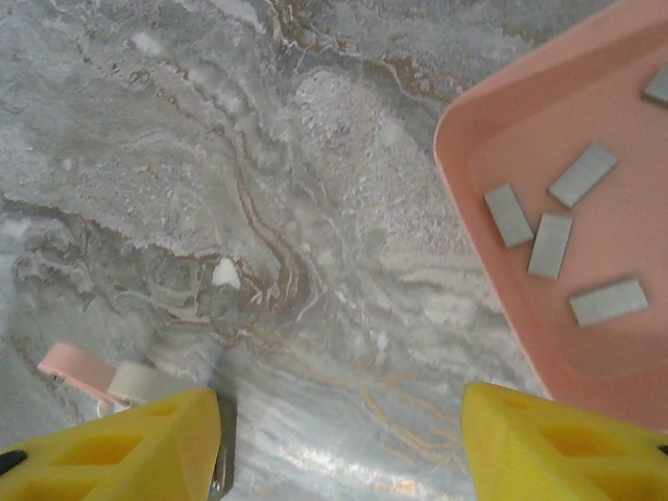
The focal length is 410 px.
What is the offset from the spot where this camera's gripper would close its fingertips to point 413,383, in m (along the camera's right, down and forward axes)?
(0.037, 0.030, 0.106)

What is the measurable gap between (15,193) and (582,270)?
0.42 metres

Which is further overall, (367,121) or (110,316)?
(110,316)

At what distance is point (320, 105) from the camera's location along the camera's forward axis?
22.7 centimetres

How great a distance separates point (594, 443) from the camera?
0.228 ft

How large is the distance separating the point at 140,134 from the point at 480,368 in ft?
0.87

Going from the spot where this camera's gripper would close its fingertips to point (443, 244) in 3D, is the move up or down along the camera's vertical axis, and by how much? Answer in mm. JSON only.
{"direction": "up", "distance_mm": 38}

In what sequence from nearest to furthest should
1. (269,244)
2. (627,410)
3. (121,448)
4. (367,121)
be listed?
(121,448) → (627,410) → (367,121) → (269,244)

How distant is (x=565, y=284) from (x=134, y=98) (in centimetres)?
29.6

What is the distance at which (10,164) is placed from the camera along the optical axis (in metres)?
0.35

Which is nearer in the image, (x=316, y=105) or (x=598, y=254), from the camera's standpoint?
(x=598, y=254)

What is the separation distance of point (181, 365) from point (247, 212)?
109 millimetres

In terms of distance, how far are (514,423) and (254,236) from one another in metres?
0.19

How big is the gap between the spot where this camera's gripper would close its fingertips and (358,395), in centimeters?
12.4

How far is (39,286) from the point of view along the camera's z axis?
0.33 metres

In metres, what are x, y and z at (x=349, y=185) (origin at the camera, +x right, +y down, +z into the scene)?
(0.007, -0.035, 0.218)

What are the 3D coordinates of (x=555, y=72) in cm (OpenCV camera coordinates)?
(8.5, -6.9, 15.5)

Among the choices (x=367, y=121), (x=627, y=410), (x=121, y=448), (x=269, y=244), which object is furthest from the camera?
(x=269, y=244)

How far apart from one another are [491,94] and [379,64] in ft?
0.26

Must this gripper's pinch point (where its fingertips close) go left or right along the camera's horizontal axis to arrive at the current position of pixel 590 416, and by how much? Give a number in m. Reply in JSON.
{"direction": "right", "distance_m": 0.045}

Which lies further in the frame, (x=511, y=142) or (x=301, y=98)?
(x=301, y=98)

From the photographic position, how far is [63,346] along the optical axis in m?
0.22

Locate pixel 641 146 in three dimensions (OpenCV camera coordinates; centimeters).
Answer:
(12.5, -4.3, 16.4)

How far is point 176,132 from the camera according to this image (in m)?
0.27

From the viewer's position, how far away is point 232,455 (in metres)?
0.24

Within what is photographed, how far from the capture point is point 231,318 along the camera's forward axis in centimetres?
24.6

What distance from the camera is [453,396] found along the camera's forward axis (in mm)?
191
